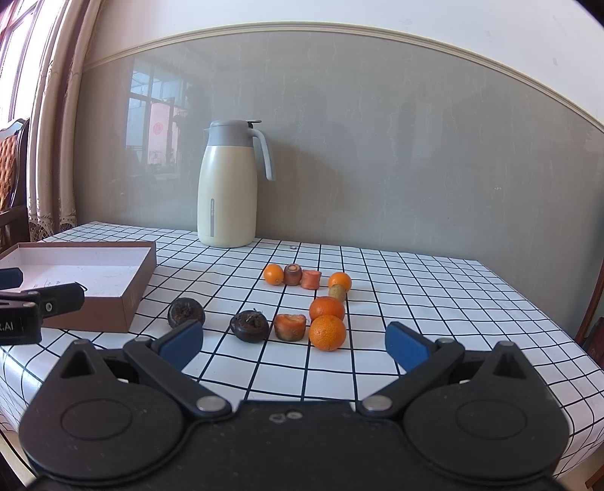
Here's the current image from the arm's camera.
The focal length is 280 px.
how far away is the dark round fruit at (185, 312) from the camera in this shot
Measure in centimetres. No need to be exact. 30 centimeters
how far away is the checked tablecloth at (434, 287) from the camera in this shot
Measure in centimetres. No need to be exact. 48 centimeters
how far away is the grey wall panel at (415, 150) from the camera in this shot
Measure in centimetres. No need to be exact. 61 centimeters
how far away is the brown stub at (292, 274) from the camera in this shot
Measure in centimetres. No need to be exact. 44 centimeters
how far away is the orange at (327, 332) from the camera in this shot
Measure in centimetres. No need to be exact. 28 centimeters
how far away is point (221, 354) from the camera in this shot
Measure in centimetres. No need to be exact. 27 centimeters
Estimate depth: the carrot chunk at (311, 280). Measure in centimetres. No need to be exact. 44 centimeters
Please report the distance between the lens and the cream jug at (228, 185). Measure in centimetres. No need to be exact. 55 centimeters
